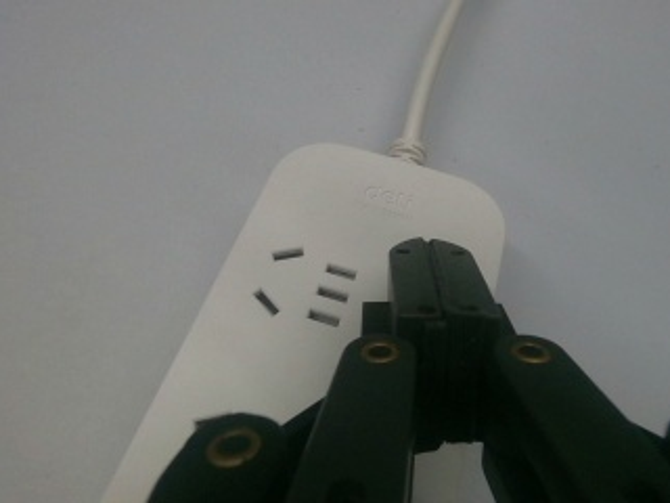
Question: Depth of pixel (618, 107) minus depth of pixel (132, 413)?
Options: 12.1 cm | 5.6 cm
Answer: 5.6 cm

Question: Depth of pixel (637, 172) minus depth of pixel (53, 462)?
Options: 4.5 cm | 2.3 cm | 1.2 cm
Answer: 4.5 cm

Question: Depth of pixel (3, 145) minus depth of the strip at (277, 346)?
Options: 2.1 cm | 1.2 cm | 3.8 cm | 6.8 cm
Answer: 6.8 cm

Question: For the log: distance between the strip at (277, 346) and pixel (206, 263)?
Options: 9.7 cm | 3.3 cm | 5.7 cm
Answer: 5.7 cm

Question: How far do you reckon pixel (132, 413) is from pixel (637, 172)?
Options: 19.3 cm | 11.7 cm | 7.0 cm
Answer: 19.3 cm

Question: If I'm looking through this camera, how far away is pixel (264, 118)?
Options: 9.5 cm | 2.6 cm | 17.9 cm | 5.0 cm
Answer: 17.9 cm

